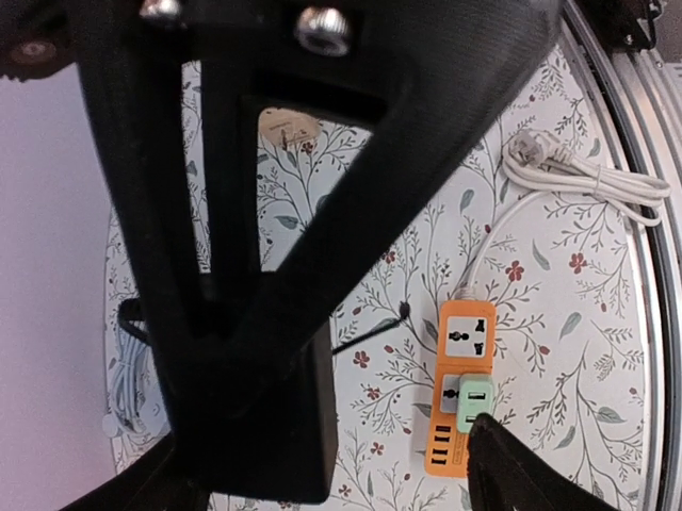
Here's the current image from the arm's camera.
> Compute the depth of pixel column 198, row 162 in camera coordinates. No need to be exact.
Around 0.48 meters.
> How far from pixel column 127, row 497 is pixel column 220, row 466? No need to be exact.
I'd say 0.02 meters.
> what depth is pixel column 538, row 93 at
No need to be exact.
Its depth is about 0.33 meters.
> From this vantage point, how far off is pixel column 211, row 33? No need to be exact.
Maybe 0.04 meters.
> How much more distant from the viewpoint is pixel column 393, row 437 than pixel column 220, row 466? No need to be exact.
Just about 0.25 meters.
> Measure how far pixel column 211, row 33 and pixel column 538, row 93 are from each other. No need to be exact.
0.40 meters or so.
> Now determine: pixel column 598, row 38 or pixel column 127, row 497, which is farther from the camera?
Pixel column 598, row 38 is more distant.
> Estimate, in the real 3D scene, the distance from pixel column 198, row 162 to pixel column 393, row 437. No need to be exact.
Close to 0.42 meters.
